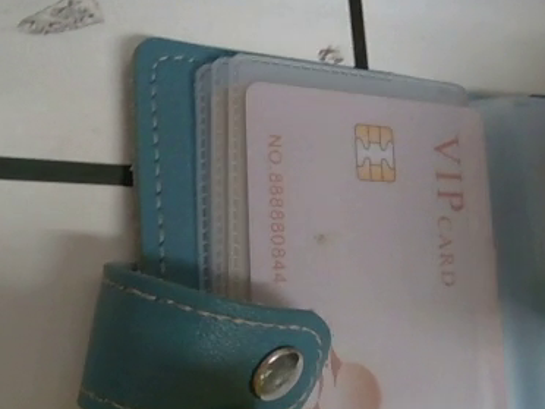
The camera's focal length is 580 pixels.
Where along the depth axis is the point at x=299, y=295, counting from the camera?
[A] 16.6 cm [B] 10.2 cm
B
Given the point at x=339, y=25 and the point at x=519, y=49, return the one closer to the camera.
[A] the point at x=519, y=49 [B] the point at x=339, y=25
B
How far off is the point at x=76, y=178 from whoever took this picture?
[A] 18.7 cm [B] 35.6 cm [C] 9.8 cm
C
